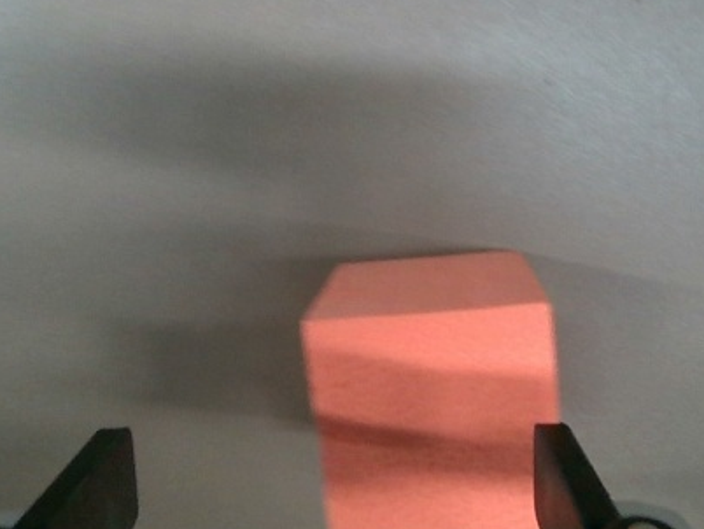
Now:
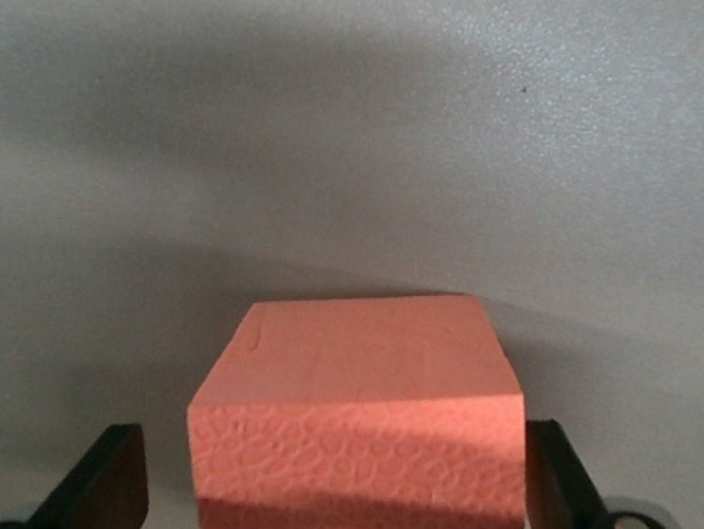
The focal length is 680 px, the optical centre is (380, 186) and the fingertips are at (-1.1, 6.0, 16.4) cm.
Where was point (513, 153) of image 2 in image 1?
[540, 133]
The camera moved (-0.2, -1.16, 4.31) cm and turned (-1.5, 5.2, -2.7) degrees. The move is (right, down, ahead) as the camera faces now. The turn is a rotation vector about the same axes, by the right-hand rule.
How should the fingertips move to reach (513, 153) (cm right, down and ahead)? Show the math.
In image 1: (540, 133)
Lens distortion: small
With the camera's turn undone = (540, 133) rotated by (1.5, -5.2, 2.7) degrees = (479, 122)
Disparity in x = 479 - 513 = -34 px
Pixels from centre = 479 - 380 = 99 px
Depth = (focal length * move right - pixels from centre * move ahead) / disparity = (680 * (-0.2) - 99 * 4.31) / (-34) = (-136 - 426.69) / (-34) = -562.69 / (-34) = 16.5 cm
Right of the camera = (x - centre x) * depth / focal length = (513 - 380) * 16.5 / 680 = 3.2 cm
Down from the camera = (y - centre y) * depth / focal length = (153 - 186) * 16.5 / 680 = -0.8 cm
Offset = (right, down, depth) - fingertips = (3.2, -0.8, 16.5) - (-1.1, 6.0, 16.4) = (4.3, -6.8, 0.1) cm
Would closing now pinch that exact spot? no
